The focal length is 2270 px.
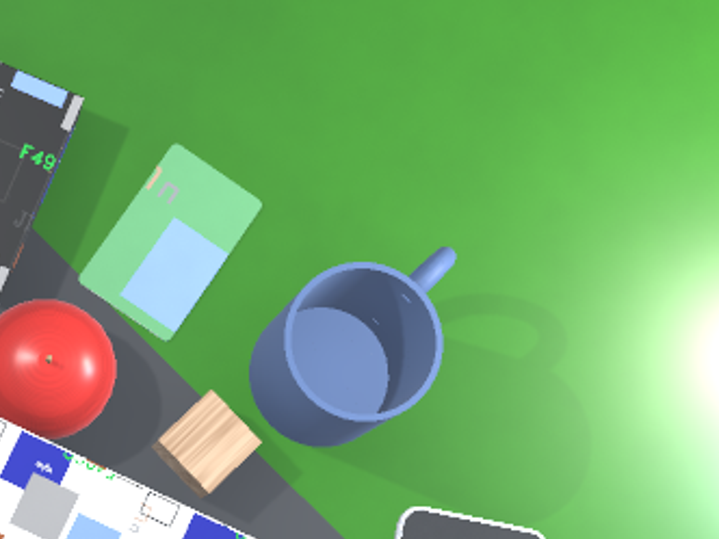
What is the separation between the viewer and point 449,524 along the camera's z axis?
3.660 ft

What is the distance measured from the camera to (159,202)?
1125 millimetres

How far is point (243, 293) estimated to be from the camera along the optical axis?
112.6cm

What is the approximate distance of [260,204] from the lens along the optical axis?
113.4 cm

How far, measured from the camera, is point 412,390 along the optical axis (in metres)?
1.043

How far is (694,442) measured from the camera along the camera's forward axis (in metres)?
1.156

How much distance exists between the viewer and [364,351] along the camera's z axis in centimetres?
112.8

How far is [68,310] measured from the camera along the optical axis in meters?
1.058
